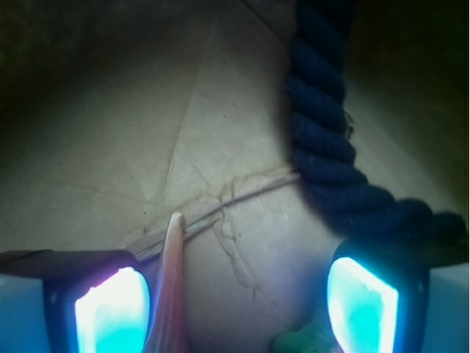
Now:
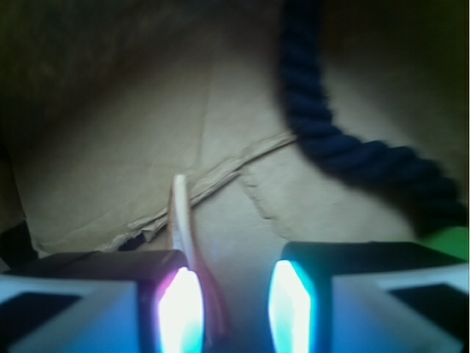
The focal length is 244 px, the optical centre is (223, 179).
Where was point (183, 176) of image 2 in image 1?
moved
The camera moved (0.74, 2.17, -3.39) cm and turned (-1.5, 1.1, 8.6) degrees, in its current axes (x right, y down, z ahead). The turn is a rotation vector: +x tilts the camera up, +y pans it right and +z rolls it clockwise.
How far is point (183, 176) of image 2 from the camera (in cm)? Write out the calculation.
Same point in image 1: it moved, so can't triangulate
Depth ≈ 11.4 cm
